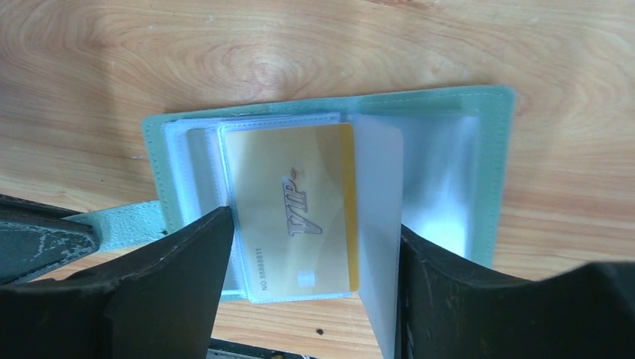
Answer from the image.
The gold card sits 14.0 cm from the camera.
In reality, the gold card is 5.6 cm wide.
